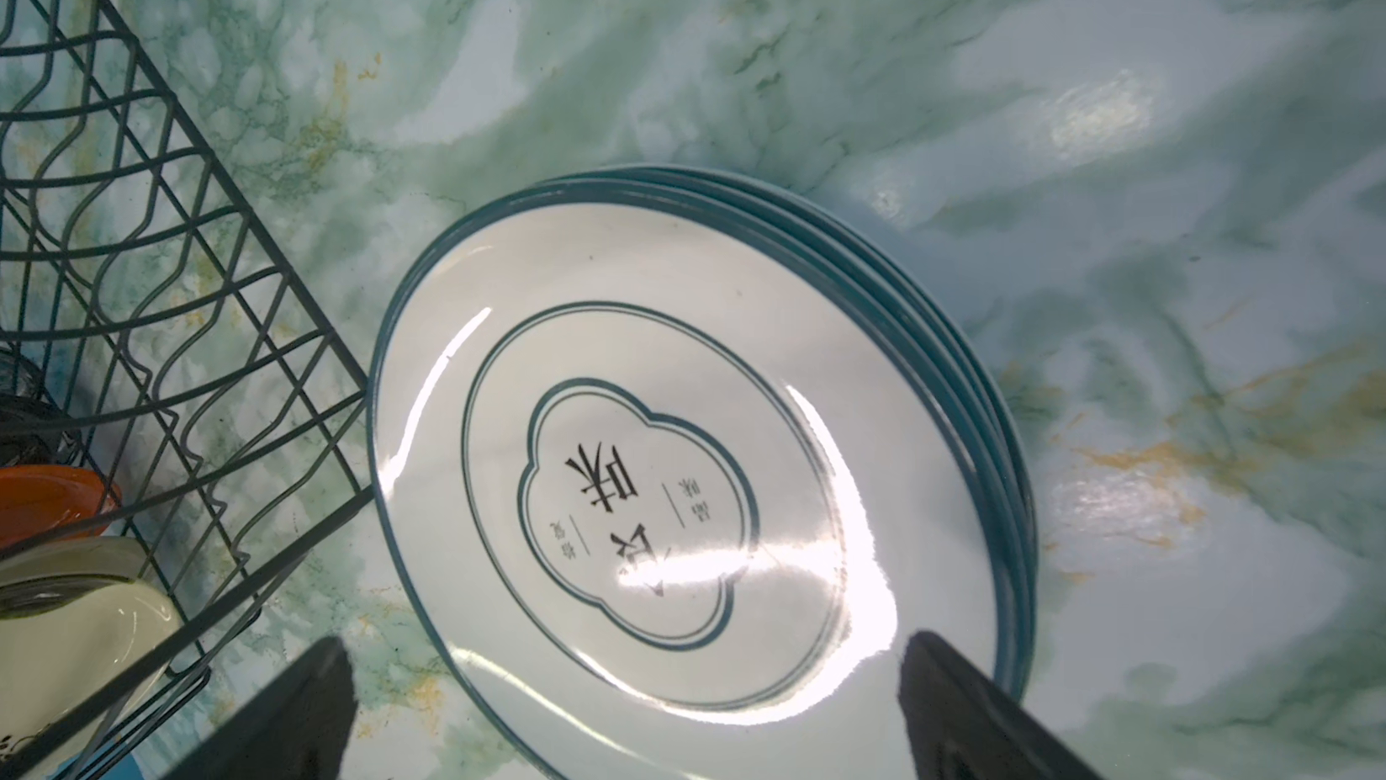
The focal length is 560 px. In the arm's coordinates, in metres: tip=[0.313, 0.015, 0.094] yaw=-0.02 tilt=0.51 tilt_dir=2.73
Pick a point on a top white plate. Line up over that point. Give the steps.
Top white plate: at (682, 523)
Going straight down, the gripper lands at: (719, 500)
Offset right in the picture ≈ -0.010 m
Offset up in the picture ≈ -0.009 m
Picture right, in the arm's axes = (cos(yaw), sin(yaw)) = (cos(-0.02), sin(-0.02)) = (1.000, -0.020)
Picture up, in the arm's axes = (-sin(yaw), cos(yaw)) = (0.020, 1.000)
Move = offset right × picture right + offset up × picture up = -0.010 × (1.000, -0.020) + (-0.009) × (0.020, 1.000) = (-0.010, -0.009) m
Target = tip + move = (0.313, 0.015) + (-0.010, -0.009) = (0.303, 0.006) m
Length of the move = √((-0.010)² + (-0.009)²) = 0.013 m
Already lined up (within 0.02 m)? 0.013 < 0.02, so yes
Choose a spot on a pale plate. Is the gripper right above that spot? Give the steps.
Pale plate: at (26, 618)
Going straight down, the gripper lands at: (719, 500)
Offset right in the picture ≈ -0.397 m
Offset up in the picture ≈ -0.159 m
Picture right, in the arm's axes = (cos(yaw), sin(yaw)) = (cos(-0.02), sin(-0.02)) = (1.000, -0.020)
Picture up, in the arm's axes = (-sin(yaw), cos(yaw)) = (0.020, 1.000)
Move = offset right × picture right + offset up × picture up = -0.397 × (1.000, -0.020) + (-0.159) × (0.020, 1.000) = (-0.400, -0.151) m
Target = tip + move = (0.313, 0.015) + (-0.400, -0.151) = (-0.087, -0.136) m
Length of the move = √((-0.400)² + (-0.151)²) = 0.428 m
Lined up (within 0.02 m)? 0.428 ≥ 0.02, so no
